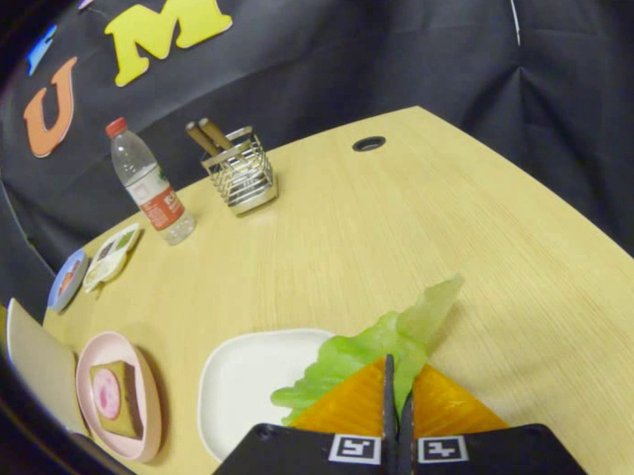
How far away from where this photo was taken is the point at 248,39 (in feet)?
1.796

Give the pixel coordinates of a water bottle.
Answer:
[150, 191]

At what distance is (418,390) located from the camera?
4.07 inches

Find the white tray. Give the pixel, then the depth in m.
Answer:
(240,389), 0.197 m

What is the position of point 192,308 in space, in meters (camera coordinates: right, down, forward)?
(-0.148, 0.089, 0.303)

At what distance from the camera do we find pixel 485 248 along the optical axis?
0.705 feet

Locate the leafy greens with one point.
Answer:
[427,314]

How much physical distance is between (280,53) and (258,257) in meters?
0.600

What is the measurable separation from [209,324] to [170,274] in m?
0.153

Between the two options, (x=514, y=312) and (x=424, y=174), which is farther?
(x=424, y=174)

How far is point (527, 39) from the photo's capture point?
41.3 centimetres

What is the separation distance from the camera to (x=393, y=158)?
16.13 inches

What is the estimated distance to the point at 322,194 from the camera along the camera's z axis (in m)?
0.392

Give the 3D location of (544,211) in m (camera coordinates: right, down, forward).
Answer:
(0.212, -0.029, 0.214)

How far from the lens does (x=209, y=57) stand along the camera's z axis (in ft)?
1.859

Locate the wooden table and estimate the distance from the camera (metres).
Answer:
(547, 289), 0.159 metres

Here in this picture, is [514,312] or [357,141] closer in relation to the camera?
[514,312]

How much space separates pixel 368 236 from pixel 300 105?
1.856 ft

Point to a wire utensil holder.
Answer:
[242,171]

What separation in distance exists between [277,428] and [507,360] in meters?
0.146

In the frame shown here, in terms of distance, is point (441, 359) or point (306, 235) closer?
point (441, 359)

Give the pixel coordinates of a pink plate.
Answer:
(152,421)

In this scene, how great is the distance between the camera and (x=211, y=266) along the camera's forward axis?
35.1 cm
